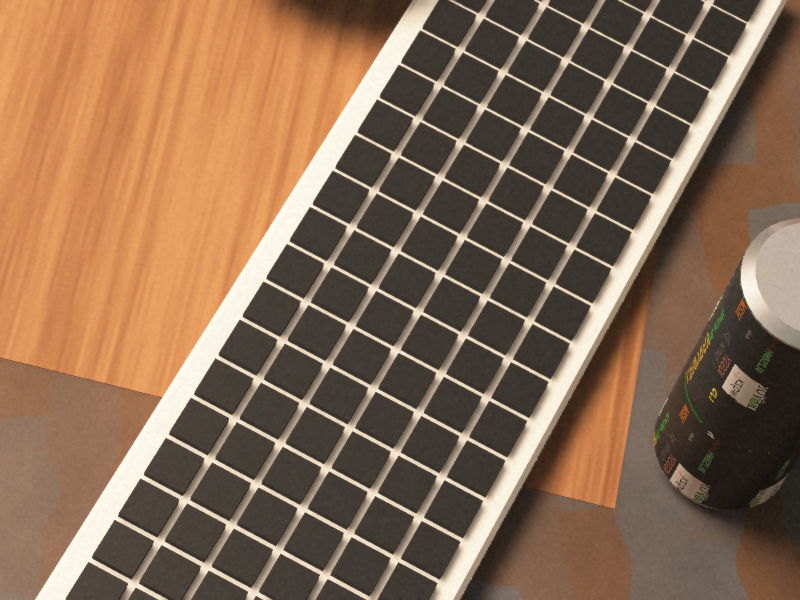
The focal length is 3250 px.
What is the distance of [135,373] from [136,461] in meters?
0.045

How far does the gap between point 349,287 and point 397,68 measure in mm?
101

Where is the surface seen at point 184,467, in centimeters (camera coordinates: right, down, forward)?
(-7.7, 6.0, 116.5)

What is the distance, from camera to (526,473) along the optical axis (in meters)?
1.192

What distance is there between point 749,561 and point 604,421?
7.6cm

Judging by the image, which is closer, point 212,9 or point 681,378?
point 681,378

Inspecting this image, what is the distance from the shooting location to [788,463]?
1.185 m

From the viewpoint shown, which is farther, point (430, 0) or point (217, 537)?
point (430, 0)

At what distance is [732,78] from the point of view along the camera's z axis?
129.3 centimetres

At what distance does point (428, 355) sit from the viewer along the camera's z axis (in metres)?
1.204

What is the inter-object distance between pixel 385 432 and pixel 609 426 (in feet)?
0.301

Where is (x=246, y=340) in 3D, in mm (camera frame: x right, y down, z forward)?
(-56, 15, 1194)

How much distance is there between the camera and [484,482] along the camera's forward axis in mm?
1183

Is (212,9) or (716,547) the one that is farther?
(212,9)

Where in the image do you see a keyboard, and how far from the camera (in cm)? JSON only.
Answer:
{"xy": [420, 306], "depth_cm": 121.7}

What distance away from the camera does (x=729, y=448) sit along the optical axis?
1.169m

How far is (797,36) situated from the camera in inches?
52.21

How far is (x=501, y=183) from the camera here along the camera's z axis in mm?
1246
